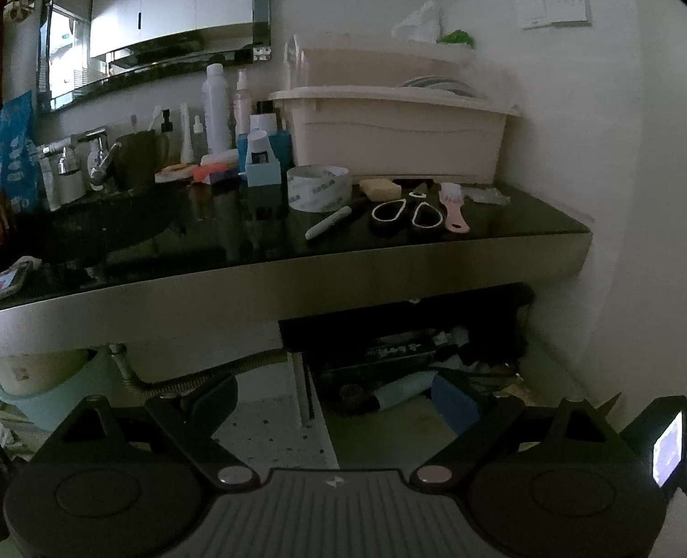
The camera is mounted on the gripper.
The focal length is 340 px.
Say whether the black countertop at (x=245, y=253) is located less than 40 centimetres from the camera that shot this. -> yes
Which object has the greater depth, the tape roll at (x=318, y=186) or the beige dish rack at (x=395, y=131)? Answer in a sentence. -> Of the tape roll at (x=318, y=186) and the beige dish rack at (x=395, y=131), the one with the larger depth is the beige dish rack.
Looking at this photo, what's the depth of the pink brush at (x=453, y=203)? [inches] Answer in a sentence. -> The camera is separated from the pink brush at (x=453, y=203) by 16.6 inches.
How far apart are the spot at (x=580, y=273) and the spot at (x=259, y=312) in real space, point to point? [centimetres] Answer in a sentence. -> In the real scene, the spot at (x=580, y=273) and the spot at (x=259, y=312) are separated by 48.3 centimetres, point to point.
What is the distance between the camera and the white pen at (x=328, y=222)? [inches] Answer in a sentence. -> The distance from the camera to the white pen at (x=328, y=222) is 13.7 inches.
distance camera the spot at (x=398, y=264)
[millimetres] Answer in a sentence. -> The distance from the camera to the spot at (x=398, y=264) is 337 millimetres.
